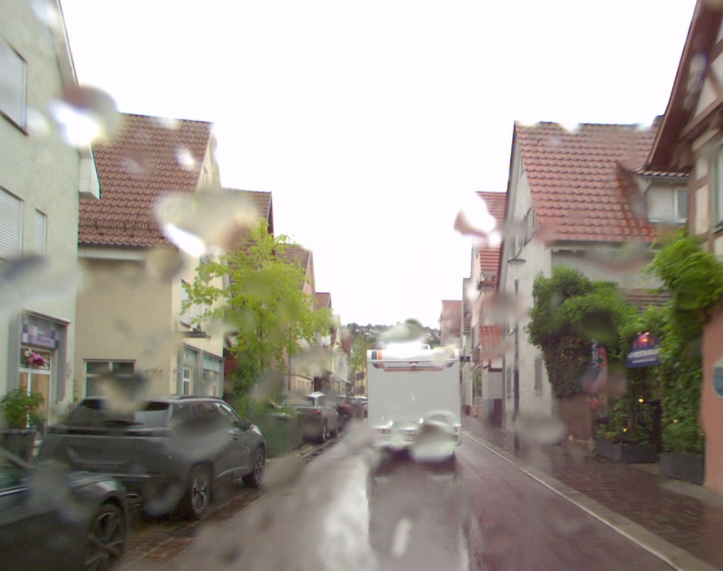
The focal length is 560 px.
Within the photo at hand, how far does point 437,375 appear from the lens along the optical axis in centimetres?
1279

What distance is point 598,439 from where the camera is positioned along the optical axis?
1152 cm

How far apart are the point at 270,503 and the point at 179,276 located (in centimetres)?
1288

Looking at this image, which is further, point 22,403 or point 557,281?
point 557,281

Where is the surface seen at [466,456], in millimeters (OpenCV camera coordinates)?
(2451, 3878, 12249)

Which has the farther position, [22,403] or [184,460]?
[22,403]

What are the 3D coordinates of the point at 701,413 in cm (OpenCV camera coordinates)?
(530, 189, 771)

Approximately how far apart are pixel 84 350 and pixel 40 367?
230 inches

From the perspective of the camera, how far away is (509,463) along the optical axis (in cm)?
1132

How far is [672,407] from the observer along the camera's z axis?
333 inches

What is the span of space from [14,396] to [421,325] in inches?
318

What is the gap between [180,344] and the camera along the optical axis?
63.4ft

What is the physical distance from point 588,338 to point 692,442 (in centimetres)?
414

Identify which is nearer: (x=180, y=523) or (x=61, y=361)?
(x=180, y=523)

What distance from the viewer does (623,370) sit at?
419 inches

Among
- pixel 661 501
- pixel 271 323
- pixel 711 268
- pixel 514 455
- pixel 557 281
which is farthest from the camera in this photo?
pixel 271 323

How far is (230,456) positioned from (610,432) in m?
7.92

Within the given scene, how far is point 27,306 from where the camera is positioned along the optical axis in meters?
12.6

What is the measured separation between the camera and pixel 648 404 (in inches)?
470

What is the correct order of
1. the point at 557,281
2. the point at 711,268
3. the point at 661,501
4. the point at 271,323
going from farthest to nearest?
the point at 271,323 → the point at 557,281 → the point at 711,268 → the point at 661,501

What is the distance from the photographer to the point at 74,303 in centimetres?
1456

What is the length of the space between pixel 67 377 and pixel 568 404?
1202 cm

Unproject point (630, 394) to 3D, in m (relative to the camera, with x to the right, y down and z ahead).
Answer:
(5.58, 2.15, 10.55)
